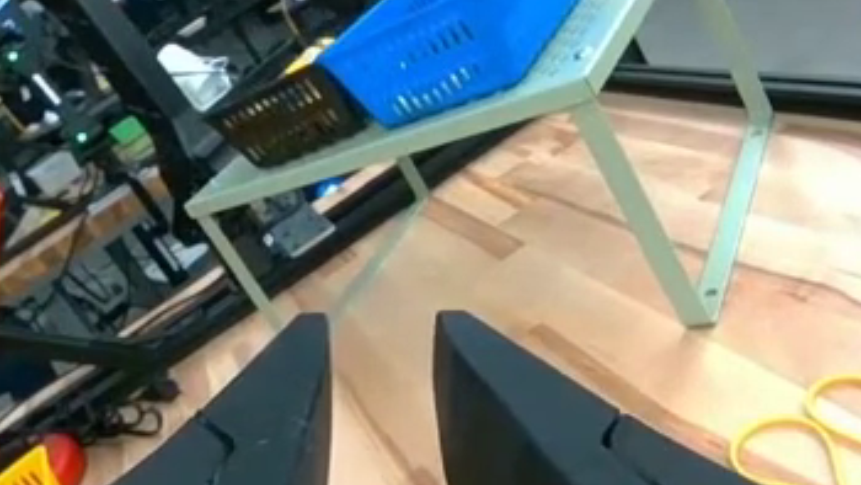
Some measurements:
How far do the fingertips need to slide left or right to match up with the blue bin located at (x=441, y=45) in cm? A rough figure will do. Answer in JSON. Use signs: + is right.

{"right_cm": 5}

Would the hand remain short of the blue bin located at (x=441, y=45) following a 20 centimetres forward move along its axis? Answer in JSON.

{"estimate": true}

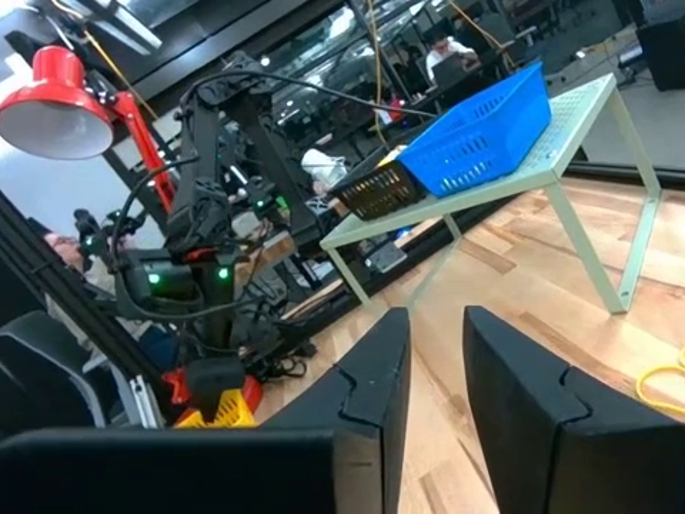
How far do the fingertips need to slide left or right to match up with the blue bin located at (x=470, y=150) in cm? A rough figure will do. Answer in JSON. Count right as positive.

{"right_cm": 5}

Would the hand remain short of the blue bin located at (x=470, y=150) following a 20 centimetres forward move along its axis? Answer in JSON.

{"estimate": true}

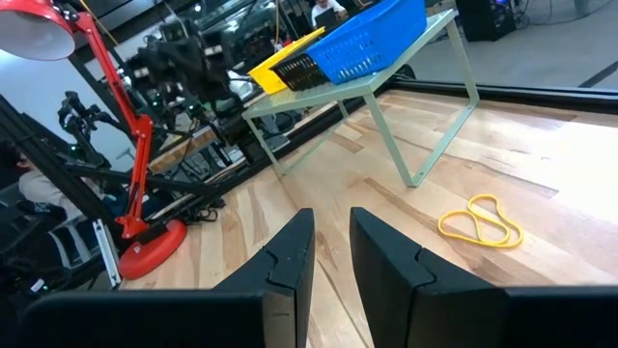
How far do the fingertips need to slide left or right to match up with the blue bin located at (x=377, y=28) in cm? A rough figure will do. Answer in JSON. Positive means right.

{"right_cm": 7}

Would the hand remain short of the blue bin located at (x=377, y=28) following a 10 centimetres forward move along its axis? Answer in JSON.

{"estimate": true}

